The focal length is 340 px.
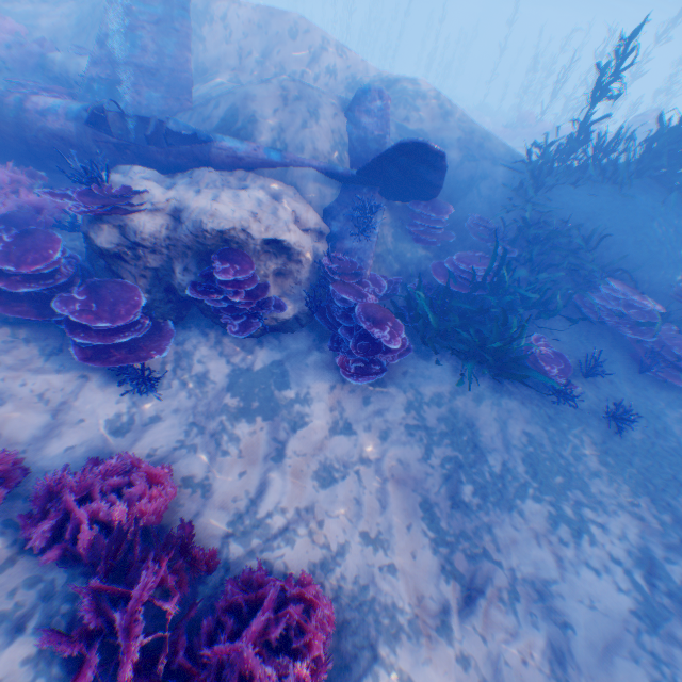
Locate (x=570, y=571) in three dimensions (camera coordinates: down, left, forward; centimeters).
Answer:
(310, -309, 458)

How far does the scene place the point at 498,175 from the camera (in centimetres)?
916

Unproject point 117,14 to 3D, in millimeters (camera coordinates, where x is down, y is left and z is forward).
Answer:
(-8486, 5800, 8859)

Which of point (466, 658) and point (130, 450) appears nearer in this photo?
point (466, 658)

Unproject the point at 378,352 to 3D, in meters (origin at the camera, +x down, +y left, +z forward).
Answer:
(0.20, -0.66, 5.96)

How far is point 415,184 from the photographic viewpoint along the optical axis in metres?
7.64

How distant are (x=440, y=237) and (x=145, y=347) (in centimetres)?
699

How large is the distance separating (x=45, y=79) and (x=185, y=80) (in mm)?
4860

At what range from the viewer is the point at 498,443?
5.82 m

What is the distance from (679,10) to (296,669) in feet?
111

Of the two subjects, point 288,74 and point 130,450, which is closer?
point 130,450

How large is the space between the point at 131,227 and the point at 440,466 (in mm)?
6305

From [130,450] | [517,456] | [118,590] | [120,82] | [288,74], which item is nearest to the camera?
[118,590]

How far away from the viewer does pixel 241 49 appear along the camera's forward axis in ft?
36.0

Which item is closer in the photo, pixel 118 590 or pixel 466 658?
pixel 118 590

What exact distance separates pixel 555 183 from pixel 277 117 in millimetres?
7046

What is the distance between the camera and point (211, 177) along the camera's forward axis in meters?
6.27

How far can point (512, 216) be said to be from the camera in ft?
28.8

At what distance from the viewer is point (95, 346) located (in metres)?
5.38

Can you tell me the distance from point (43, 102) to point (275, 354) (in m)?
7.12

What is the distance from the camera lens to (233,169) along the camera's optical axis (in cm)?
746

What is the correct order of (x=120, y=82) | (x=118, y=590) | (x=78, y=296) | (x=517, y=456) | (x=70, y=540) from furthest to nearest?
(x=120, y=82)
(x=517, y=456)
(x=78, y=296)
(x=70, y=540)
(x=118, y=590)

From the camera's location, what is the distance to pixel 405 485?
546 centimetres
